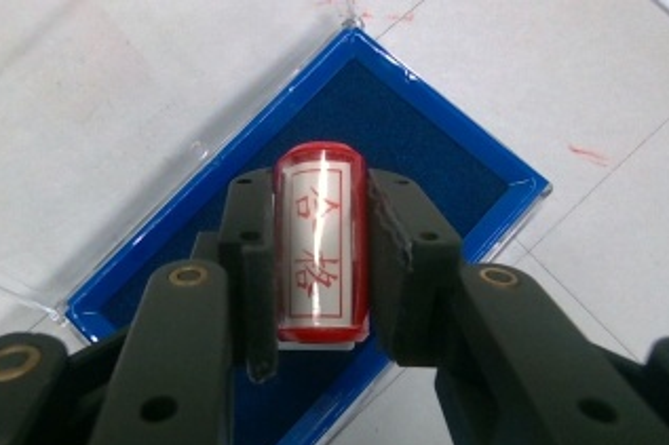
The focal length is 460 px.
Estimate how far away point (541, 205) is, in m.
0.155
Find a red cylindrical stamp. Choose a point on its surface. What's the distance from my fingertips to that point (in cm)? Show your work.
Where the fingertips would meet: at (307, 233), depth: about 10.8 cm
Red cylindrical stamp: at (319, 176), depth: about 10.7 cm
Ahead = object depth - fingertip depth = 10.7 - 10.8 = -0.1 cm
Right of the fingertips: about 0.3 cm
Down from the fingertips: about -1.3 cm
Total distance = sqrt(ahead^2 + right^2 + down^2) = sqrt((-0.1)^2 + 0.3^2 + (-1.3)^2) = 1.3 cm
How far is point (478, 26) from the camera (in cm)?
16.9
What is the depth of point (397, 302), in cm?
8.7
